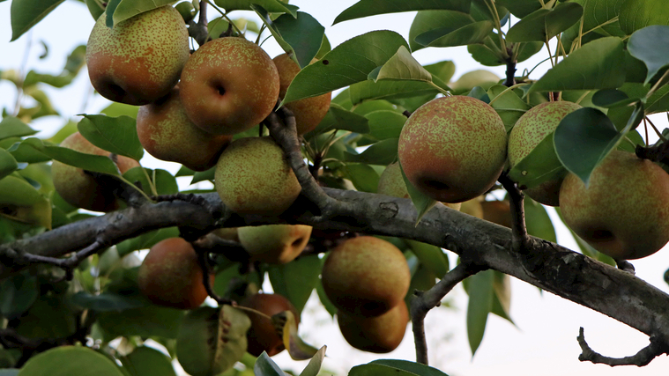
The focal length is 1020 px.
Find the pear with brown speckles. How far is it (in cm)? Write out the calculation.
Pixel: (453, 148)
Edge pixels: (406, 175), (501, 120)
Span in pixels = sqrt((501 - 406)**2 + (175 - 120)**2) = 110 px
Actual span ~ 6.8 cm
Distance from the camera = focal length * actual span / span in pixels = 1020 * 6.8 / 110 = 63.1 cm
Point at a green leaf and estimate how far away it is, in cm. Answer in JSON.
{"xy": [406, 0], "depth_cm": 65.9}
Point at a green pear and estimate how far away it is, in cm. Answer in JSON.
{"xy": [623, 207], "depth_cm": 59.8}
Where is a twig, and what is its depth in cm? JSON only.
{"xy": [627, 360], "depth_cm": 61.7}
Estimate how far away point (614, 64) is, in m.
0.589
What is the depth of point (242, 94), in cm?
68.5
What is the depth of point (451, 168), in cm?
62.1
